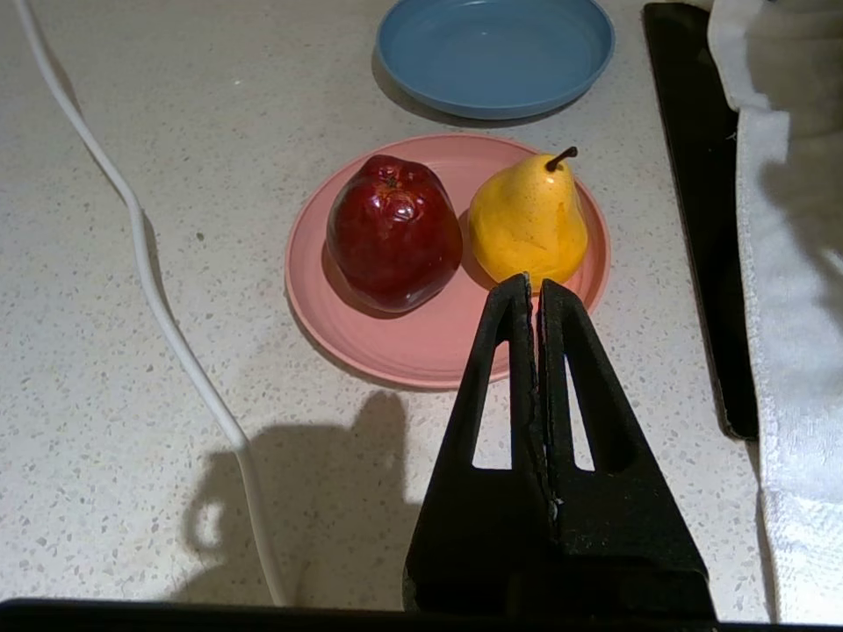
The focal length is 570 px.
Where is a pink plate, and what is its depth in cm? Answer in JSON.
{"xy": [409, 349], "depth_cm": 30.0}
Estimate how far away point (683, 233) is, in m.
0.36
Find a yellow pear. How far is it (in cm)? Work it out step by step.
Position in the image: (526, 216)
Endpoints: (469, 230), (582, 216)
Span in the image = sqrt((582 - 469)**2 + (230 - 216)**2) = 114 px
True span ~ 5.9 cm
Depth = focal length * true span / span in the image = 570 * 5.9 / 114 = 29.5 cm
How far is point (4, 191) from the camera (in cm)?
36.3
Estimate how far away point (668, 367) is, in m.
0.31
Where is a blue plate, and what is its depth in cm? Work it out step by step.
Position in the image: (494, 60)
Endpoints: (380, 60), (608, 60)
Span in the image = 608 - 380 = 228 px
True span ~ 17.3 cm
Depth = focal length * true span / span in the image = 570 * 17.3 / 228 = 43.2 cm
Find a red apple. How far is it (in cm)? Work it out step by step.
Position in the image: (393, 235)
Endpoints: (357, 172), (432, 296)
Span in the image = sqrt((432 - 357)**2 + (296 - 172)**2) = 145 px
True span ~ 7.2 cm
Depth = focal length * true span / span in the image = 570 * 7.2 / 145 = 28.3 cm
